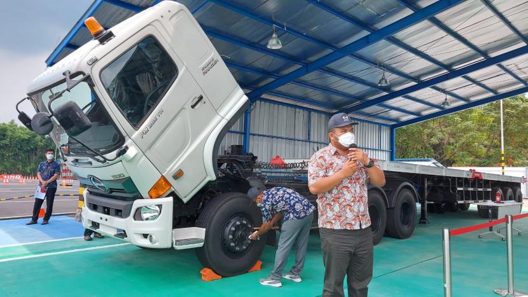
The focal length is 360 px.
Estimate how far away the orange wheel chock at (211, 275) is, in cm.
446.5
